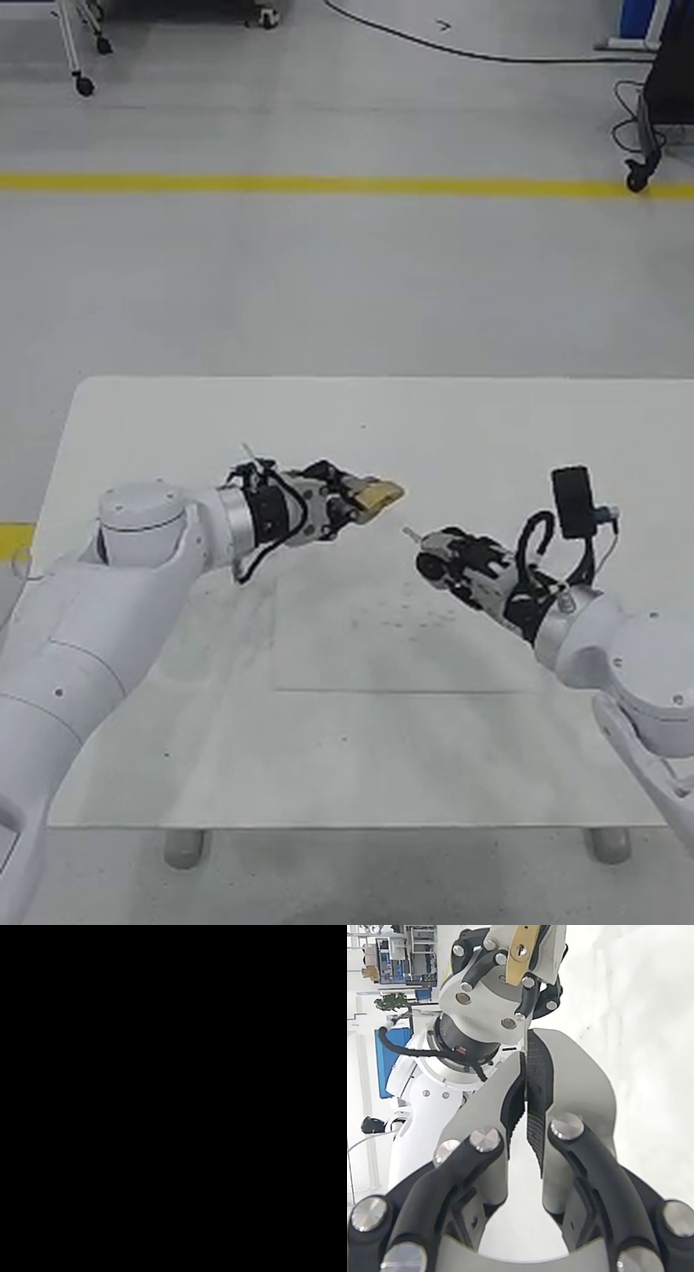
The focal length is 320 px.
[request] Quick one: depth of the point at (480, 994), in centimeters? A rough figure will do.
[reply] 22cm.
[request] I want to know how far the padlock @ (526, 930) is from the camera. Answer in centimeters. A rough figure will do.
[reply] 17cm.
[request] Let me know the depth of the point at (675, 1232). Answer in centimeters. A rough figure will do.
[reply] 7cm.
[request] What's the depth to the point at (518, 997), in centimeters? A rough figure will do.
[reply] 22cm.
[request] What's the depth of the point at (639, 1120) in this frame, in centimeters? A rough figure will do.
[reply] 34cm.
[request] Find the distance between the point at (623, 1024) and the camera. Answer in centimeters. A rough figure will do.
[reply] 33cm.
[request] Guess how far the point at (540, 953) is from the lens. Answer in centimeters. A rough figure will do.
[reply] 19cm.
